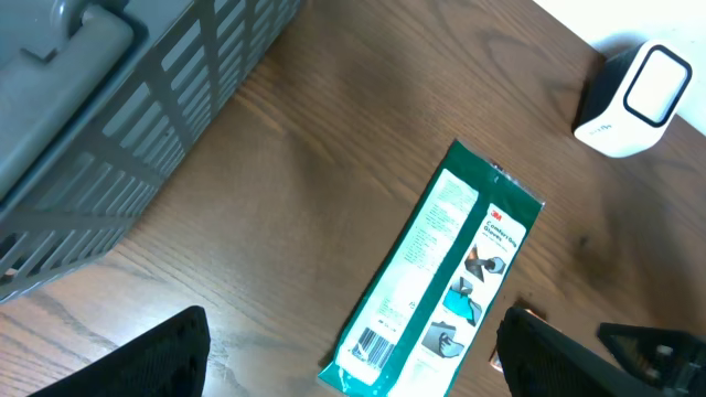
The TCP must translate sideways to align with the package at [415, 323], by 62 millimeters right.
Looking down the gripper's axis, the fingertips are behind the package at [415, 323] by 209 millimeters.
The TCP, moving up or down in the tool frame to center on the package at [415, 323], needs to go 209 millimeters down.
